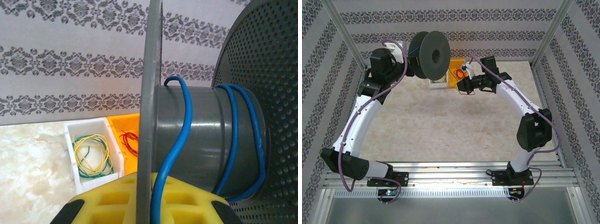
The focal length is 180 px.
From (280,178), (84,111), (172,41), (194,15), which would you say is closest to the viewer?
(280,178)

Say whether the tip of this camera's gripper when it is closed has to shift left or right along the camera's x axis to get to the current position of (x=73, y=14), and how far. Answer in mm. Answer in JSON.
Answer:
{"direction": "left", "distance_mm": 149}

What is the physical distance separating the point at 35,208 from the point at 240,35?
0.486 m

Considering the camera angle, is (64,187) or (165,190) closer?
(165,190)

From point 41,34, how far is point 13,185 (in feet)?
1.115

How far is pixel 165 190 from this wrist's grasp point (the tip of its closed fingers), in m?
0.024

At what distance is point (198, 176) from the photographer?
115mm

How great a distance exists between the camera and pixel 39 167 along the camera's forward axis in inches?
18.00

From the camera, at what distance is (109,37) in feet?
1.448

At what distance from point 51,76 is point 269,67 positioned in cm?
47.0

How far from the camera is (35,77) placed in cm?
43.9

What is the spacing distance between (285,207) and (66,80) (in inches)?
19.55

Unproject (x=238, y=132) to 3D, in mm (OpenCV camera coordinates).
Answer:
(56, 12, 111)

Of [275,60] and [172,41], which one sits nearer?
[275,60]

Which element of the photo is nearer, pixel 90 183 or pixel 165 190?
pixel 165 190

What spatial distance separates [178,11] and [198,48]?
157mm

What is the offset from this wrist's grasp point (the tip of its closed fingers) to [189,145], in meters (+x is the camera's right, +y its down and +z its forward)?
(0.026, -0.014, 0.019)

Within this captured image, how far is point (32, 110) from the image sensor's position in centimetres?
50.5

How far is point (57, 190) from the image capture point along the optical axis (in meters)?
0.436

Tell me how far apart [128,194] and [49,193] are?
44.4 cm

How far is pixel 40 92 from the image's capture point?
1.555 feet

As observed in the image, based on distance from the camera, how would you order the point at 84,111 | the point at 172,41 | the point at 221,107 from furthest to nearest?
the point at 84,111, the point at 172,41, the point at 221,107

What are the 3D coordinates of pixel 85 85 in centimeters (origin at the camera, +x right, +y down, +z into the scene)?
(-17.0, -8.0, 51.5)

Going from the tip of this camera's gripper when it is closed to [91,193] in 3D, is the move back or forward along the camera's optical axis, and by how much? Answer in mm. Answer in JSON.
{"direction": "back", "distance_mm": 25}

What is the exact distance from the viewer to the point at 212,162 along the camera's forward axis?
0.114 m

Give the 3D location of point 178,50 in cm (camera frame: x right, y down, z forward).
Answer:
(10.1, -19.2, 55.5)

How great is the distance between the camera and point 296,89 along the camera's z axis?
8.8cm
